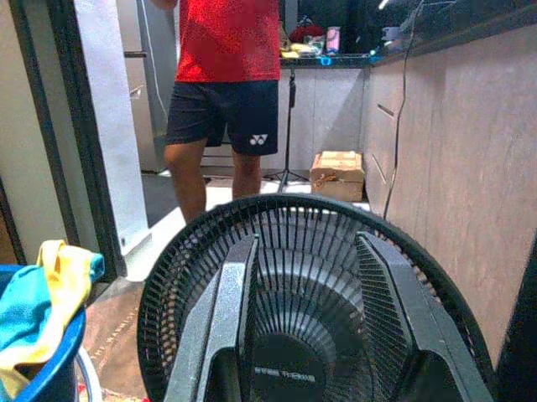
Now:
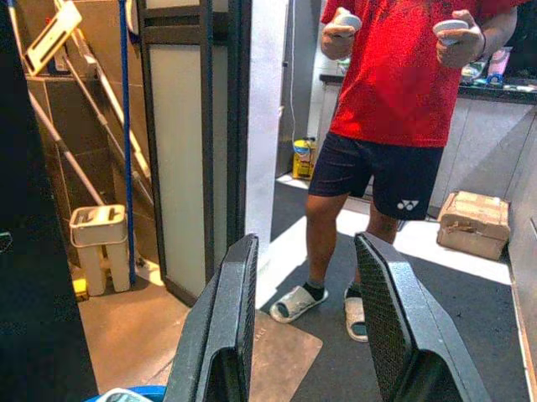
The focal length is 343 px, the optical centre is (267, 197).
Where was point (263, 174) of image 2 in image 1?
[120, 140]
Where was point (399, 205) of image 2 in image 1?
[252, 141]
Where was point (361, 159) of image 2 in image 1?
[208, 102]
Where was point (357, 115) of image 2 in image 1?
[195, 58]
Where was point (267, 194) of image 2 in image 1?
[131, 162]
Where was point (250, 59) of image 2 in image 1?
[75, 11]
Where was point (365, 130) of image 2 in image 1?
[205, 71]
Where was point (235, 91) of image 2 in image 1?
[64, 44]
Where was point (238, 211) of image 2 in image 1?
[96, 176]
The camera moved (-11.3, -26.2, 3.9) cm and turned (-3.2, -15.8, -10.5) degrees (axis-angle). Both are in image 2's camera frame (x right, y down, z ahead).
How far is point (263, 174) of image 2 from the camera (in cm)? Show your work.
In image 1: (120, 140)
Lens distortion: small
Without the rotation = (120, 140) rotated by (3.2, 15.8, 10.5) degrees = (234, 109)
Disparity in y = 109 - 174 = -65 px
Pixels from centre = 109 - 197 = -88 px
Depth = (focal length · move down - pixels from centre · move ahead) / disparity = (343 · (-26.2) - (-88) · 3.9) / (-65) = (-8986.6 - (-343.2)) / (-65) = -8643.4 / (-65) = 133.0 cm
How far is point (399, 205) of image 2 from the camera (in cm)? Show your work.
In image 1: (252, 141)
Lens distortion: small
Without the rotation = (252, 141) rotated by (3.2, 15.8, 10.5) degrees = (361, 126)
Disparity in y = 126 - 205 = -79 px
Pixels from centre = 126 - 197 = -71 px
Depth = (focal length · move down - pixels from centre · move ahead) / disparity = (343 · (-26.2) - (-71) · 3.9) / (-79) = (-8986.6 - (-276.9)) / (-79) = -8709.7 / (-79) = 110.2 cm
